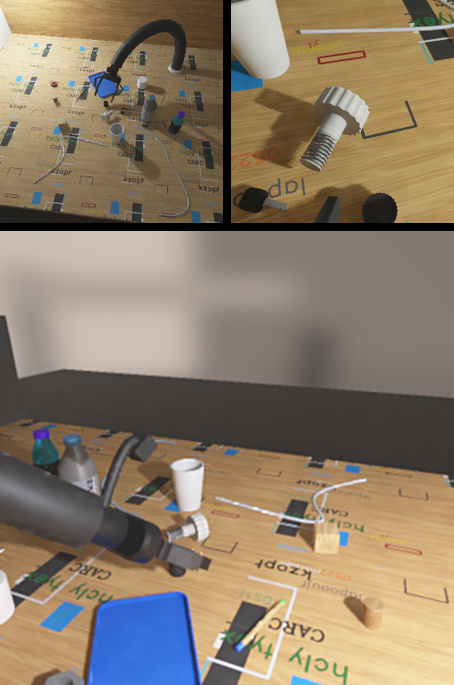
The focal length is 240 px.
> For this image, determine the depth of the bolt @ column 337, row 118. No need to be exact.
22 cm
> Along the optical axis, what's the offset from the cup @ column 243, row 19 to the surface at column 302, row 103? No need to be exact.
4 cm
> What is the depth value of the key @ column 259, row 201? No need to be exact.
22 cm
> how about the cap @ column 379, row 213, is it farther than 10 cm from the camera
yep
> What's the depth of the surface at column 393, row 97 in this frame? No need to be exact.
27 cm
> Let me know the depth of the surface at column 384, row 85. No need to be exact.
28 cm
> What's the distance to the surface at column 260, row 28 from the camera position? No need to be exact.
25 cm
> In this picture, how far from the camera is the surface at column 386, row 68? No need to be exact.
29 cm
